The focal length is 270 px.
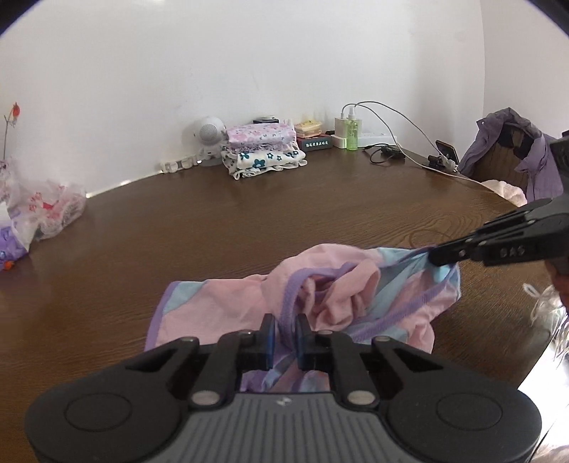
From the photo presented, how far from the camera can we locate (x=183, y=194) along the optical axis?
1.641ft

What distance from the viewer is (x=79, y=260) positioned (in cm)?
34.2

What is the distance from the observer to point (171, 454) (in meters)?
0.038

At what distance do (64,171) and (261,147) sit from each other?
59.0cm

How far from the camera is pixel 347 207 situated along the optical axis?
1.331ft

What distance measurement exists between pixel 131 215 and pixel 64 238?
173 mm

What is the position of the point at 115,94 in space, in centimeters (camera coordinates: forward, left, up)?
(49.7, 44.9, 43.3)

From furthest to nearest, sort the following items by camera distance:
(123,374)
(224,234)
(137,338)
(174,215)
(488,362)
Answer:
(174,215), (224,234), (137,338), (488,362), (123,374)

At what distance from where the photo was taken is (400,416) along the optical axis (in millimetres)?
49

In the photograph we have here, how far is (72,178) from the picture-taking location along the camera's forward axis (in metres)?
0.562

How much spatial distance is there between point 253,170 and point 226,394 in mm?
531

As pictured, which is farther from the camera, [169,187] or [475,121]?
[475,121]

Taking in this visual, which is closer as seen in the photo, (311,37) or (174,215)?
(174,215)

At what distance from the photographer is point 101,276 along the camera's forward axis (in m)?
0.306

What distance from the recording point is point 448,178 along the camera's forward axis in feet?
1.681

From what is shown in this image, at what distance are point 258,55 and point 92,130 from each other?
50.1 centimetres

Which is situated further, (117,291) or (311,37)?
(311,37)

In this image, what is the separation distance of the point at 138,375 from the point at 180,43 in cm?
76.3

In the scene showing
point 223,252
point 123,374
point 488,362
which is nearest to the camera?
point 123,374

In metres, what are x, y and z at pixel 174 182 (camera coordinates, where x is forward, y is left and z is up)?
(0.575, 0.263, 0.180)

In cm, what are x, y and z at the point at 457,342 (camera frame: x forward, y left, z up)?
(19.6, -15.8, -7.7)

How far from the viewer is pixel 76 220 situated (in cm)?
48.0

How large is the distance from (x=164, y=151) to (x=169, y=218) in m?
0.347
